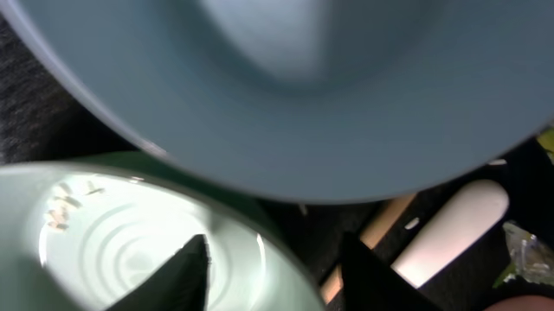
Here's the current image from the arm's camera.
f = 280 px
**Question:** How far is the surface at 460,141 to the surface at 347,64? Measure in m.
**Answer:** Approximately 0.045 m

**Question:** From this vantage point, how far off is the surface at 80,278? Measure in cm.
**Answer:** Approximately 10.9 cm

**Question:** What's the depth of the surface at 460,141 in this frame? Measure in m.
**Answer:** Approximately 0.063 m

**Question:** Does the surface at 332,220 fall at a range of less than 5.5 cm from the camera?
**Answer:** No

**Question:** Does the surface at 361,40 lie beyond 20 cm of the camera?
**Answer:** No

